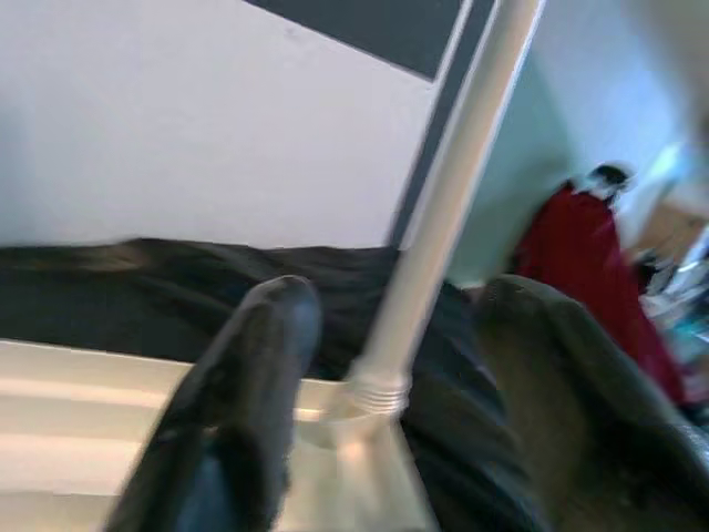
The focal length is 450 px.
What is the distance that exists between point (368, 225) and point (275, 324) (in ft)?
2.657

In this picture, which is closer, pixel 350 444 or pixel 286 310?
pixel 286 310

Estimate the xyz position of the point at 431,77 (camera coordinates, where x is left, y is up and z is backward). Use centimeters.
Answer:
(-13.9, 36.3, -85.4)

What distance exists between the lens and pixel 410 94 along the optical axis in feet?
2.773

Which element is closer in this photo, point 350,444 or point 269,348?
point 269,348

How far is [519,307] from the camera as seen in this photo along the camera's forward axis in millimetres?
83

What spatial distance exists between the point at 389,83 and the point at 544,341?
0.812 m

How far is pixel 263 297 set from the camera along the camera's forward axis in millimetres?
83

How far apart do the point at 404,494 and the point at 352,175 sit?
1.971 feet

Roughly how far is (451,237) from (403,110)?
519mm

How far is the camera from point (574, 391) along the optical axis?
0.066 meters

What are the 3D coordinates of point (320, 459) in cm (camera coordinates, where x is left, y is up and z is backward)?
(2.8, -14.4, -33.8)

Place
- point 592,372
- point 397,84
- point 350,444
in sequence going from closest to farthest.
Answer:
point 592,372
point 350,444
point 397,84

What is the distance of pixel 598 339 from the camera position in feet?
0.227

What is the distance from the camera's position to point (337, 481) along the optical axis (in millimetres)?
320

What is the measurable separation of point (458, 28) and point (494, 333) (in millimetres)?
895

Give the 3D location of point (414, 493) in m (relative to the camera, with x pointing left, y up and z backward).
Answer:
(-0.041, -0.164, -0.326)

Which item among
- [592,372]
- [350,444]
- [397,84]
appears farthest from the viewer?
[397,84]

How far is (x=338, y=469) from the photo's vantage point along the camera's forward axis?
33.2 centimetres

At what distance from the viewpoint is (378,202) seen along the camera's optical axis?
87.9 centimetres

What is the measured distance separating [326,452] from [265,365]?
0.305 meters

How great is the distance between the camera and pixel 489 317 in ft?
0.301

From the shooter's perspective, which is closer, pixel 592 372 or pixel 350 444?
pixel 592 372
